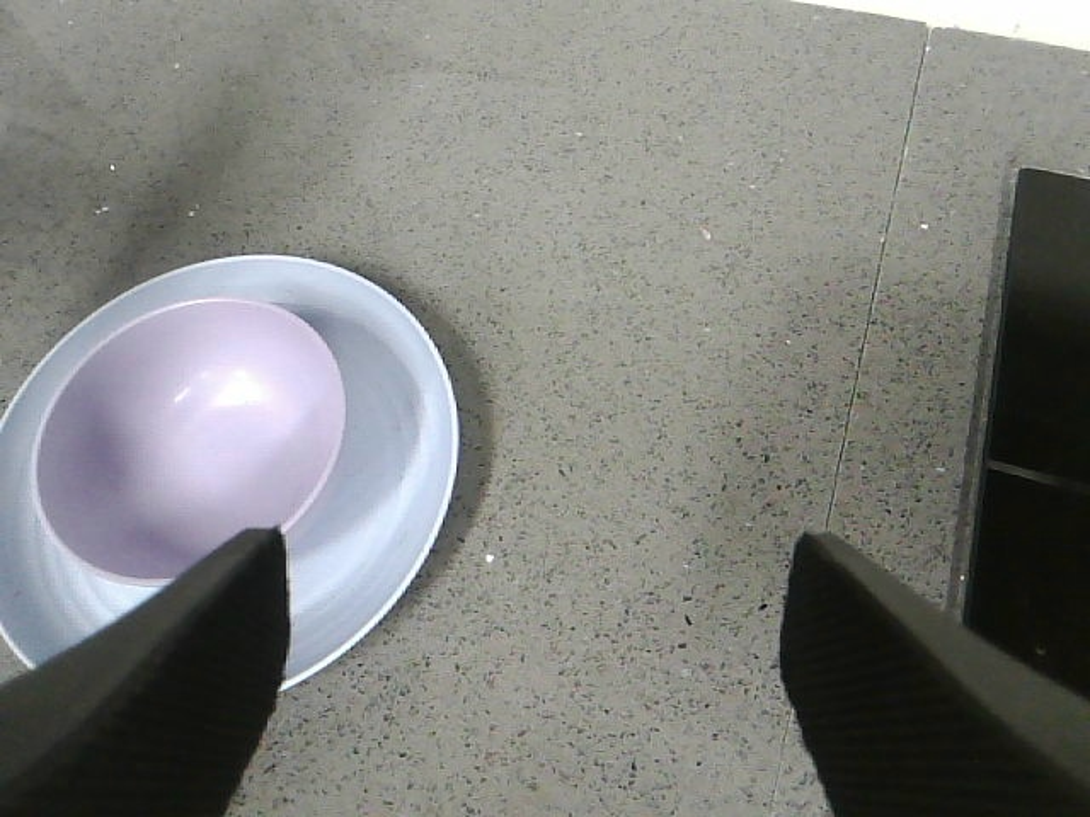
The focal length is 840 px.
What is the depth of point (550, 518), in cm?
39.3
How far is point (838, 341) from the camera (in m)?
0.429
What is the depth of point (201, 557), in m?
0.380
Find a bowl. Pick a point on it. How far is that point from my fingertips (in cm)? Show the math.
Where the fingertips would meet: at (545, 590), depth ~ 12.0 cm
Bowl: at (195, 429), depth ~ 41.9 cm
Ahead = object depth - fingertip depth = 41.9 - 12.0 = 29.9 cm
Right of the fingertips ~ -17.4 cm
Down from the fingertips ~ -0.6 cm
Straight-line distance = sqrt(ahead**2 + right**2 + down**2) = sqrt(29.9**2 + (-17.4)**2 + (-0.6)**2) = 34.6 cm
